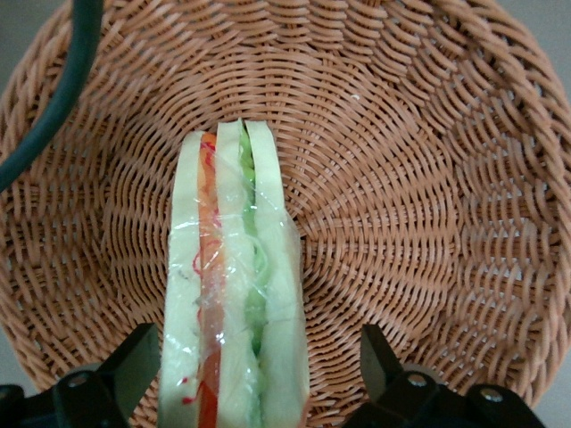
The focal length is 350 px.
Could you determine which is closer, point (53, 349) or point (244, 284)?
point (244, 284)

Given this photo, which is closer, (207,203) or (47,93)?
(207,203)

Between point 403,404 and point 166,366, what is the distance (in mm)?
76

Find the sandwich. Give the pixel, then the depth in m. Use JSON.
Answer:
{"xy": [234, 295], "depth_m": 0.127}

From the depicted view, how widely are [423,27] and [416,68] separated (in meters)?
0.021

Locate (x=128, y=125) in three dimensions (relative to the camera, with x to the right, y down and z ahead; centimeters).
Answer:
(-9.5, -5.6, 20.5)

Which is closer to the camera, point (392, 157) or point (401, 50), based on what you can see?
point (401, 50)

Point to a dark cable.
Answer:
(62, 89)

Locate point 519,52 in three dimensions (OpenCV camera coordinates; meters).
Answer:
(0.095, -0.068, 0.141)

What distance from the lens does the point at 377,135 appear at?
7.52 inches

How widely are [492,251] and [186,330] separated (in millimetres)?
155

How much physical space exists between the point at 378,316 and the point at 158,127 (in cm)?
17.1

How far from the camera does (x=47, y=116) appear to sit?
5.13 inches

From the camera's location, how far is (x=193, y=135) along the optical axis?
0.177 m

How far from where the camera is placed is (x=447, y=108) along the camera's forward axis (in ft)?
0.569

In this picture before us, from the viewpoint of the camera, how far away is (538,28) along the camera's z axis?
0.188 metres

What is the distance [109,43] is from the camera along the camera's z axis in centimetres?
16.9

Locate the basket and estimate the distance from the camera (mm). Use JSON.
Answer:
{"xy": [428, 178], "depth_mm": 190}

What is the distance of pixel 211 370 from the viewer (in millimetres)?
116

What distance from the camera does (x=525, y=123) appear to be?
148 mm
